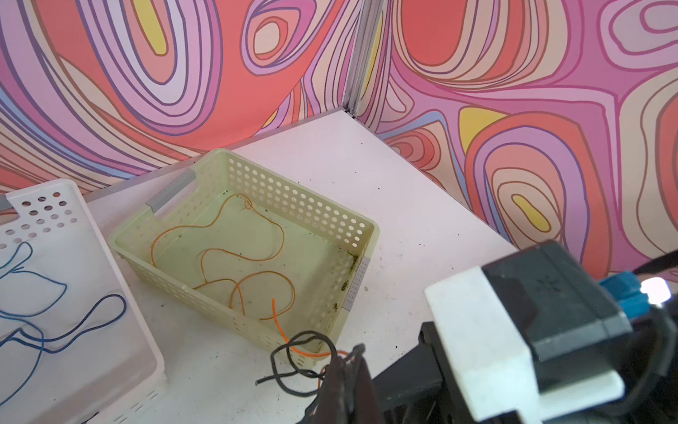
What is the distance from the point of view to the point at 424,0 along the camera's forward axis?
598 millimetres

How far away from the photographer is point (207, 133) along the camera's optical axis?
0.605 metres

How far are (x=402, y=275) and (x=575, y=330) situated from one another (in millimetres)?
441

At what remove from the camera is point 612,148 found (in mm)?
476

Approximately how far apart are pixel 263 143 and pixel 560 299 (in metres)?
0.635

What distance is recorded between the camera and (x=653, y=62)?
1.330 ft

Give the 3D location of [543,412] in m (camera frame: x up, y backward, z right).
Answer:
(-0.058, -0.093, 0.064)

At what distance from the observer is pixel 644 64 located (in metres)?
0.412

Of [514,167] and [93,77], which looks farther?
[514,167]

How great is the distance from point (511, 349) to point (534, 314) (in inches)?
0.44

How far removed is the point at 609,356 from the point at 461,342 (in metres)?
0.042

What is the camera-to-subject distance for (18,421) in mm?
308

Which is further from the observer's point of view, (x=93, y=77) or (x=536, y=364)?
(x=93, y=77)

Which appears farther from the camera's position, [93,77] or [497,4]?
[497,4]

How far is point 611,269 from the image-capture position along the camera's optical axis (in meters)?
0.550

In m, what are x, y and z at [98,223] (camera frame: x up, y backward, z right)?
(-0.017, -0.461, -0.366)

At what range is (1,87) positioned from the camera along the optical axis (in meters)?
0.373
